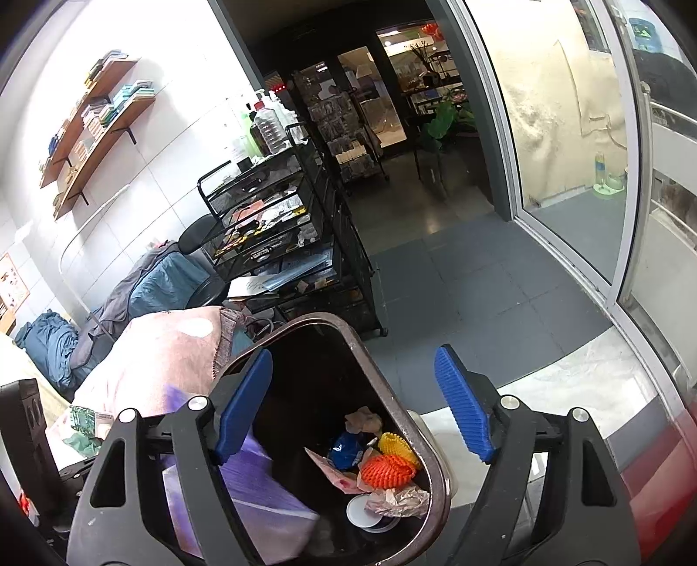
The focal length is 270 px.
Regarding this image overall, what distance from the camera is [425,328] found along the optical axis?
1.08m

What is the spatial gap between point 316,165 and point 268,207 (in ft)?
1.02

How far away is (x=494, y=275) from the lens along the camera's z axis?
1133mm

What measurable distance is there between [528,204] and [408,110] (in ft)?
9.84

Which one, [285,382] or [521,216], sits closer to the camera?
[285,382]

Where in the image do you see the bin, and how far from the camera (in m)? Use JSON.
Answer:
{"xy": [436, 470], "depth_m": 0.150}

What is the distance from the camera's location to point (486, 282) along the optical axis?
44.18 inches

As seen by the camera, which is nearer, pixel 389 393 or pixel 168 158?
pixel 389 393

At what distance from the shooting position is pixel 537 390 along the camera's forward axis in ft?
2.14

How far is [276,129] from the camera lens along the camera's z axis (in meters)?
0.69

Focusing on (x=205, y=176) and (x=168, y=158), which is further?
(x=168, y=158)

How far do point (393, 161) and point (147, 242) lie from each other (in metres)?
3.17

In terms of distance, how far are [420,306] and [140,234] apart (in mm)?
1710

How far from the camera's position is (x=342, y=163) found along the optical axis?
3117 millimetres

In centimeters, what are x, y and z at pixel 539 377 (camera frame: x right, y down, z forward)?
(60.8, 31.6, 68.3)

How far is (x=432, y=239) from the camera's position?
159.5cm

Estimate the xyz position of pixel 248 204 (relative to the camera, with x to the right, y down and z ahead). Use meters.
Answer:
(-0.314, -0.229, 0.738)

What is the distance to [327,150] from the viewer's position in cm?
302.2
